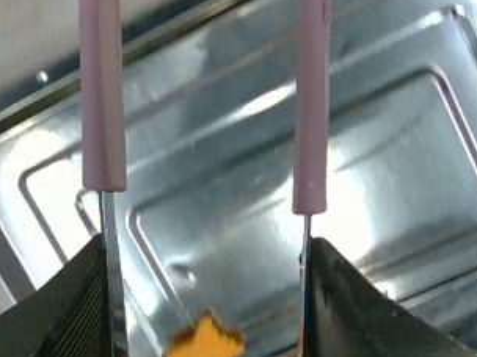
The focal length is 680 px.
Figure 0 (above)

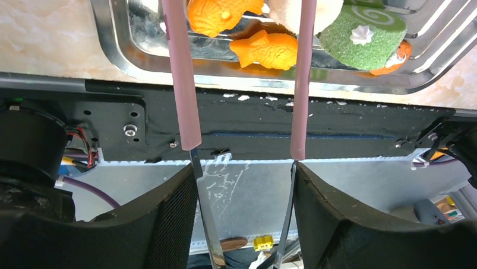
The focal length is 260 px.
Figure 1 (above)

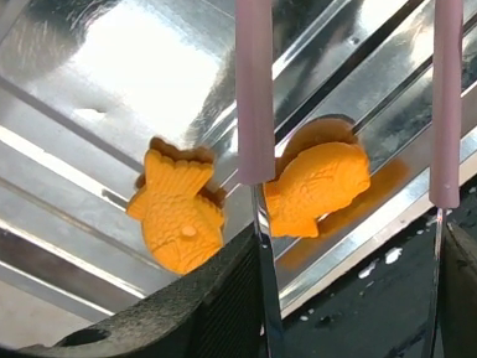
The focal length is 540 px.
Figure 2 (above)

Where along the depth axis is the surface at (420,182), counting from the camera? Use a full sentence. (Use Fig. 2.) From where the picture was taken, the surface at (420,182) is about 233 millimeters away.
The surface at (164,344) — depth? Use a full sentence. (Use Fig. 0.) Along the camera's viewing axis, the surface at (164,344) is 380 millimeters out.
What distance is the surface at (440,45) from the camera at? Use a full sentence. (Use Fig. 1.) The z-distance from the camera to the surface at (440,45) is 262 millimeters.
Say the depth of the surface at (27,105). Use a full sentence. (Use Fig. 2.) The distance between the camera and the surface at (27,105) comes out to 236 millimeters.
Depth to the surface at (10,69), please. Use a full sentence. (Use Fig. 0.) The depth of the surface at (10,69) is 348 millimeters.
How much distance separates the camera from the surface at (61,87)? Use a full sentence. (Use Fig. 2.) The estimated depth of the surface at (61,87) from the camera is 230 millimeters.
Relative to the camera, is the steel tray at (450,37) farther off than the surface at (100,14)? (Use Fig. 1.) yes
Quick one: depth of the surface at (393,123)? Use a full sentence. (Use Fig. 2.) The depth of the surface at (393,123) is 227 millimeters.
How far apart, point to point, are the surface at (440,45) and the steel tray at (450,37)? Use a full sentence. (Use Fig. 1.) The straight-line distance between the surface at (440,45) and the steel tray at (450,37) is 10 millimeters.
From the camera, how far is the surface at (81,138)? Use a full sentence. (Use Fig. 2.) The depth of the surface at (81,138) is 243 millimeters.
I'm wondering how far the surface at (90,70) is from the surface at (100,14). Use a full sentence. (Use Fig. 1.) The straight-line distance between the surface at (100,14) and the surface at (90,70) is 60 millimeters.
